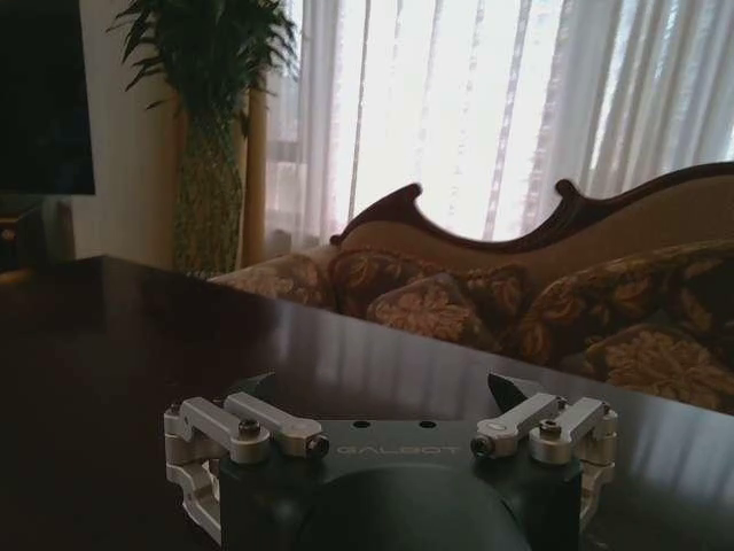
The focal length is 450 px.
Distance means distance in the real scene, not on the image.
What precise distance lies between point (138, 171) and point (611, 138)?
8.200 feet

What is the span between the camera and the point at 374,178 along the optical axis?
2.468 m

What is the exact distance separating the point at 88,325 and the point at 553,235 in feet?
4.935

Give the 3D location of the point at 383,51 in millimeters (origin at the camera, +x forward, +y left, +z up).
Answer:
(2302, -110, 1175)

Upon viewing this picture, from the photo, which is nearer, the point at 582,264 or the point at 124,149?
the point at 582,264

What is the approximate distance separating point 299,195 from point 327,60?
771 millimetres

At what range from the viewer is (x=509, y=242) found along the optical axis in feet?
5.505

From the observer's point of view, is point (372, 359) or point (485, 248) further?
point (485, 248)

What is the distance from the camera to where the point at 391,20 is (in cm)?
224.9

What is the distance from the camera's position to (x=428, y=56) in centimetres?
221.6

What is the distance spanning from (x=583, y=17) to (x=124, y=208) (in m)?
2.528

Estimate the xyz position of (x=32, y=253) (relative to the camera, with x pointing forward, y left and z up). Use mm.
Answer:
(2129, 1580, 124)

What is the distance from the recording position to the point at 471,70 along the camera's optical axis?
2151 mm

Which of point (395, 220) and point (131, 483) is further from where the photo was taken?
point (395, 220)

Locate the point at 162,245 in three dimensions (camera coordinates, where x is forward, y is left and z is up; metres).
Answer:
(2.876, 1.286, 0.218)

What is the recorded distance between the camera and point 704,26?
70.84 inches

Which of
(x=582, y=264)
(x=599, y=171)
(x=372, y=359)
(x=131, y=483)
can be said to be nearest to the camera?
(x=131, y=483)

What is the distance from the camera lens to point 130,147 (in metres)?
2.525

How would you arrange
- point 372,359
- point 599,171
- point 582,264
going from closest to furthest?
point 372,359 < point 582,264 < point 599,171

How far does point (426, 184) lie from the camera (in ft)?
7.649

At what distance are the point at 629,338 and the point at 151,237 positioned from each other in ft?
8.567

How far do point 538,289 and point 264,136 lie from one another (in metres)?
1.867

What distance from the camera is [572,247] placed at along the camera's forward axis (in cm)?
156.8
